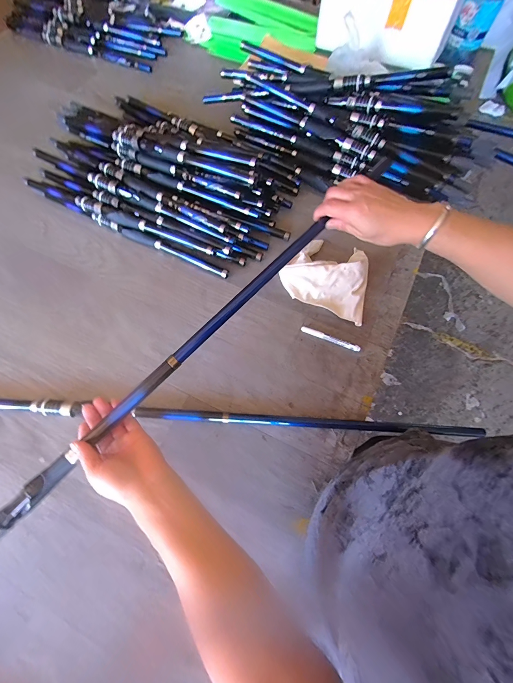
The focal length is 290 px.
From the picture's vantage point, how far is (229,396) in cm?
55.9

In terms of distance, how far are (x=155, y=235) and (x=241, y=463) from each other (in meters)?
0.506

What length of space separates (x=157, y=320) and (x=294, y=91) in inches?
24.40

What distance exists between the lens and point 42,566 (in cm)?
46.5

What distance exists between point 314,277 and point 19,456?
0.647 m

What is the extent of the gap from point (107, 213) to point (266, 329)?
0.441 meters

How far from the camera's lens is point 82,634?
0.437m

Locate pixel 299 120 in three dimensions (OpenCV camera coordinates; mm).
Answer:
(99, -513, 680)

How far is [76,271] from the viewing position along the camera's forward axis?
0.642 m

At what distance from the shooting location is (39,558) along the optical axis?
1.536ft

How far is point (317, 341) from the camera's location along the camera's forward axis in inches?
23.40

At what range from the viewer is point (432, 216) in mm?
362

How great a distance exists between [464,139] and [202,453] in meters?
0.826

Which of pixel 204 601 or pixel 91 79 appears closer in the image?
pixel 204 601

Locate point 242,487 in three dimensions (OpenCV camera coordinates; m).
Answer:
(-0.024, 0.253, 0.506)

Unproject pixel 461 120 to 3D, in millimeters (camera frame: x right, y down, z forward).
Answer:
(433, -467, 619)

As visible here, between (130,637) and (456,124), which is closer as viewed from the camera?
(130,637)

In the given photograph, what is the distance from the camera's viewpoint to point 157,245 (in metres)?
0.655

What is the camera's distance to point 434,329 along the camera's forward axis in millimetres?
1434

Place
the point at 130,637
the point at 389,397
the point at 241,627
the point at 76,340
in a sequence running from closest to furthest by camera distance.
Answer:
the point at 241,627 < the point at 130,637 < the point at 76,340 < the point at 389,397

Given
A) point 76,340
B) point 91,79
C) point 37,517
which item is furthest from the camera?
point 91,79

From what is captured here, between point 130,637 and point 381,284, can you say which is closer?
point 130,637

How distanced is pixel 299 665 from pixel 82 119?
1032 mm
